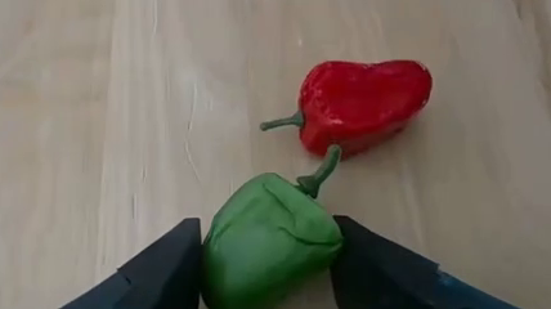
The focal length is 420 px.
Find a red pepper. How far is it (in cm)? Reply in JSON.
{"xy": [362, 98], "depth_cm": 10.9}
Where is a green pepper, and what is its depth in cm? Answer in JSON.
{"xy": [273, 237], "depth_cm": 9.3}
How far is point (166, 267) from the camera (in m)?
0.076
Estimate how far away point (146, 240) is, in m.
0.119
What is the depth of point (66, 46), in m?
0.143
